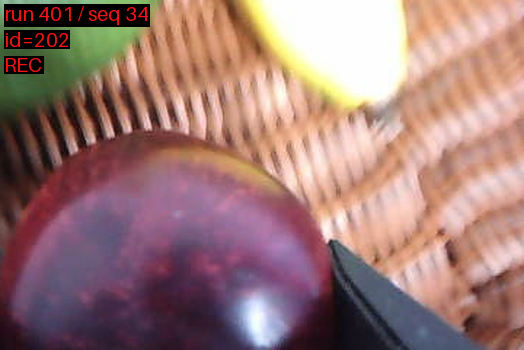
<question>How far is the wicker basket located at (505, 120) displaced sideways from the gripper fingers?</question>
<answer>right by 8.5cm</answer>
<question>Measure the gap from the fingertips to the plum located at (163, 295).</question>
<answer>3.4cm</answer>
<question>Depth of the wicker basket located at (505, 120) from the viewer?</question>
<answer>16.9cm</answer>
